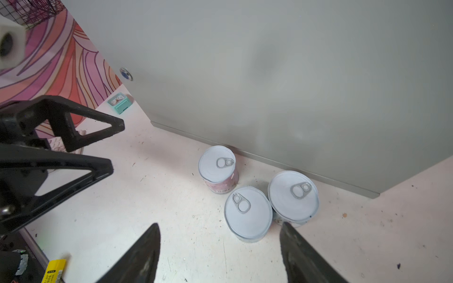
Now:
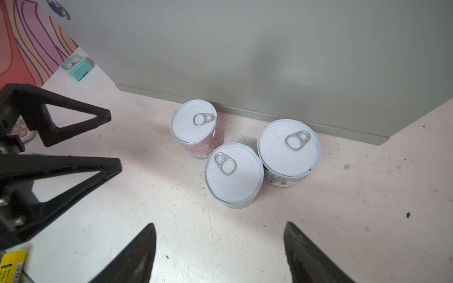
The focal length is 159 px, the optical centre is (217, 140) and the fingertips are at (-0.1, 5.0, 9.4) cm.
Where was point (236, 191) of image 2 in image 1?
[249, 227]
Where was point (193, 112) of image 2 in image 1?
[216, 155]
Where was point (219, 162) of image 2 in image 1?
[236, 201]
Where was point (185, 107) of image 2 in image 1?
[210, 151]
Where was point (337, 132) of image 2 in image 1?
[336, 184]
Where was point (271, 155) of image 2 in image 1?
[279, 200]
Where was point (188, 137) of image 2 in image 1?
[211, 177]
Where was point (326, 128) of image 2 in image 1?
[327, 179]
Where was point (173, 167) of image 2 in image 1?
[195, 198]
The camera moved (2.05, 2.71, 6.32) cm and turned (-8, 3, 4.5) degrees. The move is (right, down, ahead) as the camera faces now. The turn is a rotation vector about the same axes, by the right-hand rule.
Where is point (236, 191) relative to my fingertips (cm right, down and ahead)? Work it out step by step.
Same point in image 1: (249, 227)
Lens distortion: small
Without the rotation = (249, 227) rotated by (8, -3, -4.5) degrees = (244, 197)
Shift in x = 244 - 236 = 8 px, too small to triangulate
Depth by eye ≈ 19.1 cm
Right of the camera ≈ 2.3 cm
Down from the camera ≈ 5.7 cm
Offset = (right, down, depth) - fingertips = (2.3, 5.7, 19.1) - (-0.1, 5.0, 9.4) = (2.4, 0.7, 9.7) cm
Would the fingertips close on that exact spot? no
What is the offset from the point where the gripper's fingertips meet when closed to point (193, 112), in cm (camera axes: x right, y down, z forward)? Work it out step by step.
Same point in image 1: (216, 155)
Lens distortion: small, but non-square pixels can throw off triangulation
Depth by eye ≈ 25.3 cm
Right of the camera ≈ -3.9 cm
Down from the camera ≈ -4.3 cm
Offset = (right, down, depth) - fingertips = (-3.9, -4.3, 25.3) - (-0.1, 5.0, 9.4) = (-3.8, -9.3, 15.9) cm
Would the fingertips close on that exact spot? no
